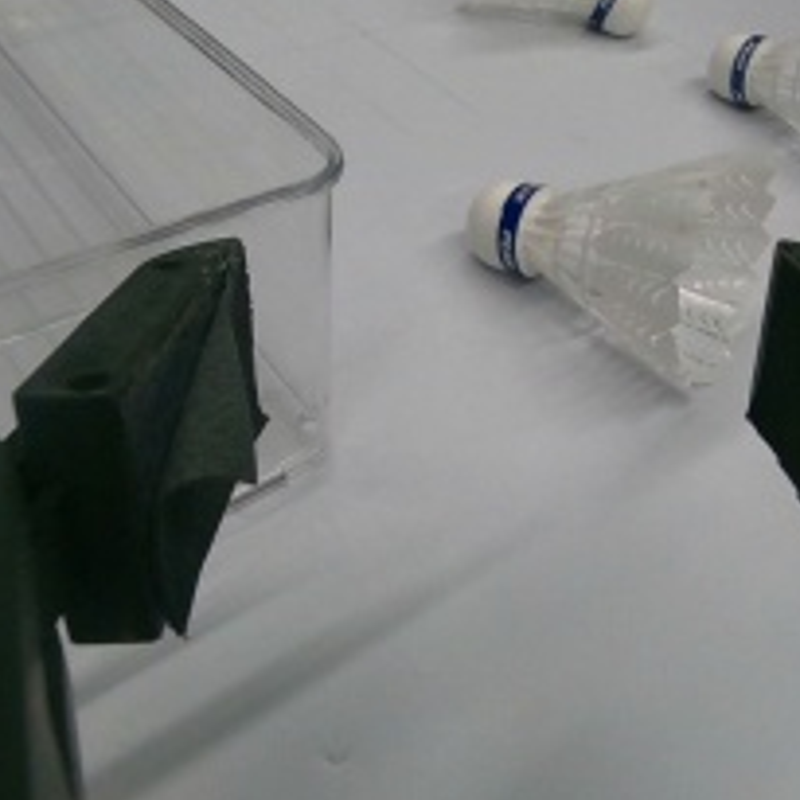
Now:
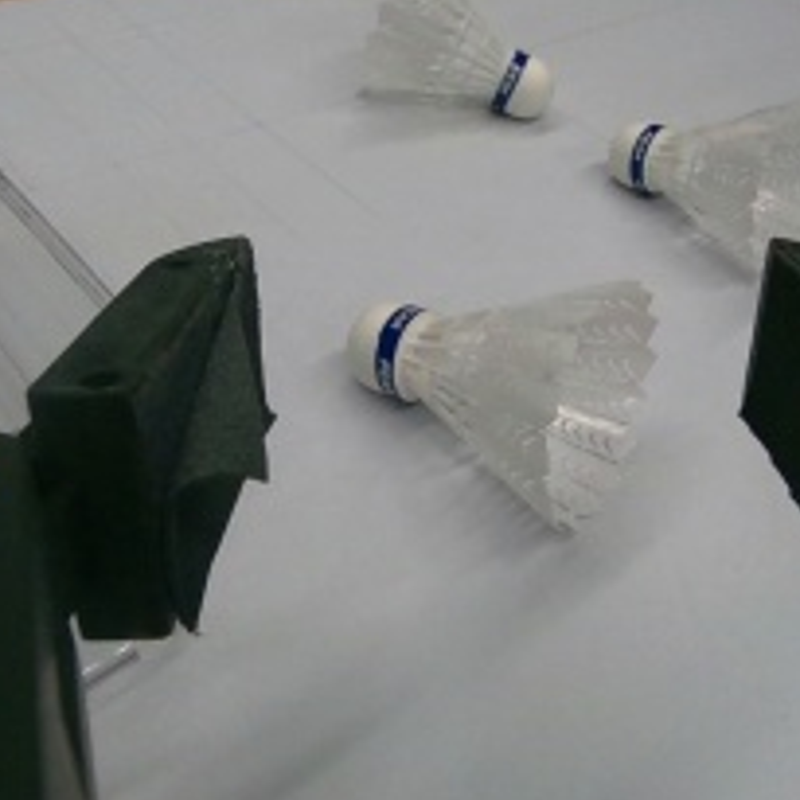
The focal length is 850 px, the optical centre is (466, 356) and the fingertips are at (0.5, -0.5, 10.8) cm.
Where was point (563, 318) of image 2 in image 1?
[679, 197]
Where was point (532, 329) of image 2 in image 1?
[648, 208]
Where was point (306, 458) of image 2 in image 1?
[430, 323]
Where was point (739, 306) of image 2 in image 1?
out of view
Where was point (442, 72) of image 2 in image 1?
out of view
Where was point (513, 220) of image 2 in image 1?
[615, 126]
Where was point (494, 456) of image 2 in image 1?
[612, 328]
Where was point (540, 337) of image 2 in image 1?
[655, 217]
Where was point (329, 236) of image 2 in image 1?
[438, 133]
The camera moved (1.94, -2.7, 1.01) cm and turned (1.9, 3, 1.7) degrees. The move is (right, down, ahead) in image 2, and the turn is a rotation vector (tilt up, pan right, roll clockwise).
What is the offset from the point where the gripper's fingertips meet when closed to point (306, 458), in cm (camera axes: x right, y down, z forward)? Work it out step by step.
Match in image 1: (430, 323)
Lens distortion: small
Without the rotation = (430, 323) rotated by (-1.9, -3, -1.7) degrees = (385, 353)
Parallax in y = 353 - 458 = -105 px
Pixels from centre = 353 - 356 = -3 px
Depth = (focal length * move down - pixels from centre * move ahead) / parallax = (850 * (-2.7) - (-3) * 1.01) / (-105) = (-2295 - (-3.03)) / (-105) = -2291.97 / (-105) = 21.8 cm
Right of the camera = (x - centre x) * depth / focal length = (306 - 466) * 21.8 / 850 = -4.1 cm
Down from the camera = (y - centre y) * depth / focal length = (458 - 356) * 21.8 / 850 = 2.6 cm
Offset = (right, down, depth) - fingertips = (-4.1, 2.6, 21.8) - (0.5, -0.5, 10.8) = (-4.6, 3.1, 11.0) cm
Between the fingers? no
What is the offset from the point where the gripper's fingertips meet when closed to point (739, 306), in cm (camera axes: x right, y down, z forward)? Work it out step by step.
Match in image 1: out of view, so can't triangulate
Depth by eye ~ 29.3 cm
Right of the camera = (x - centre x) * depth / focal length = (739 - 466) * 29.3 / 850 = 9.4 cm
Down from the camera = (y - centre y) * depth / focal length = (306 - 356) * 29.3 / 850 = -1.7 cm
Offset = (right, down, depth) - fingertips = (9.4, -1.7, 29.3) - (0.5, -0.5, 10.8) = (8.9, -1.2, 18.5) cm
Between the fingers? no
